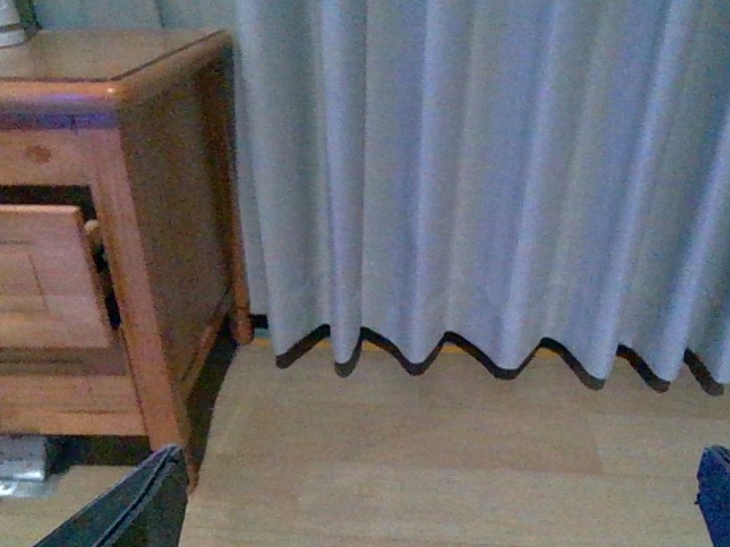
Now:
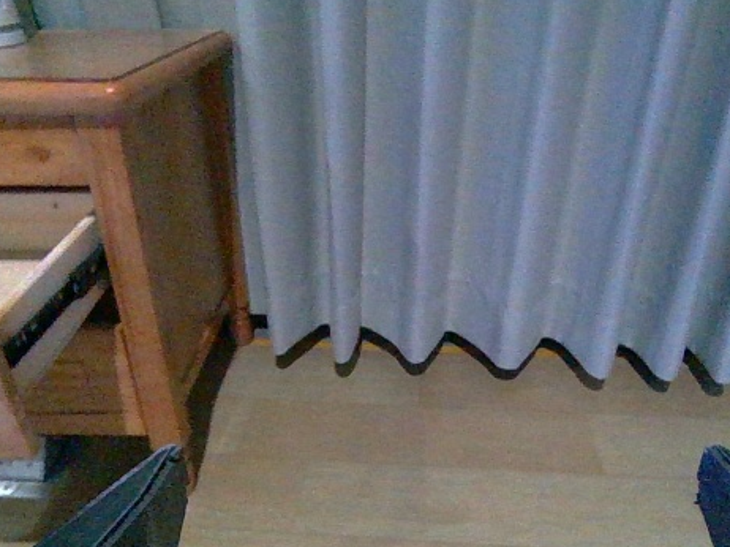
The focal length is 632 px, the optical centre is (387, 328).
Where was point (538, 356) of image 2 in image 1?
[538, 356]
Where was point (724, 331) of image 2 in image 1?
[725, 331]
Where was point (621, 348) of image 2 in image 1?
[622, 348]
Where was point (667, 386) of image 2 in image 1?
[667, 386]
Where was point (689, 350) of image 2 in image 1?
[690, 349]
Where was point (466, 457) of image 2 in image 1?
[467, 457]
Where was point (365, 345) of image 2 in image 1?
[366, 345]
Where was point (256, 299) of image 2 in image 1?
[256, 299]
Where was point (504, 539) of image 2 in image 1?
[505, 540]
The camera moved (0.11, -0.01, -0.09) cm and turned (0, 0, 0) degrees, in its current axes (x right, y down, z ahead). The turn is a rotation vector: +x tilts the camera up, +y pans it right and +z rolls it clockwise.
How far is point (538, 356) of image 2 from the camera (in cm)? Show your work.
Match in image 1: (538, 356)
Lens distortion: small
Corrected for the turn = (538, 356) rotated by (0, 0, 0) degrees = (538, 356)
Shift in x = 538 − 538 = 0 px, too small to triangulate
Depth by eye ≈ 107.6 cm
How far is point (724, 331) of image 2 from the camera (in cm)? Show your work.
Match in image 1: (725, 331)
Lens distortion: small
Corrected for the turn = (725, 331) rotated by (0, 0, 0) degrees = (725, 331)
Shift in x = 725 − 724 = 1 px, too small to triangulate
Depth by eye ≈ 94.4 cm
